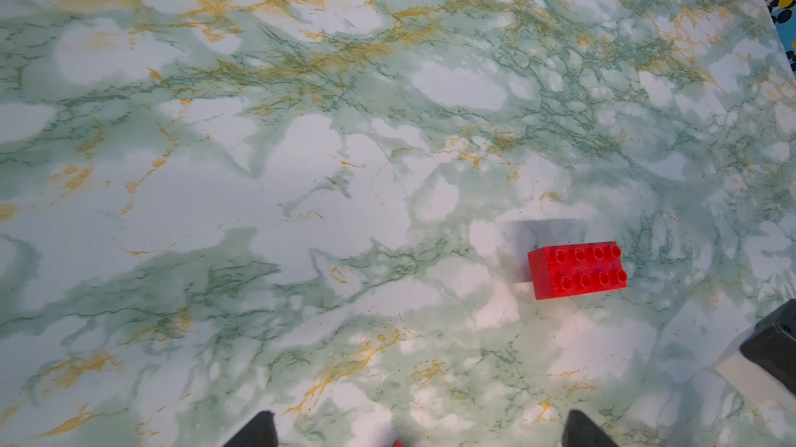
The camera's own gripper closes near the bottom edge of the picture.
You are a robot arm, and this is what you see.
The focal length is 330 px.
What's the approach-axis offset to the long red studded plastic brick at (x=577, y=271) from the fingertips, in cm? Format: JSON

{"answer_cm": 12.6}

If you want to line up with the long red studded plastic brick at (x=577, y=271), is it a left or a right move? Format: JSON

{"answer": "right"}

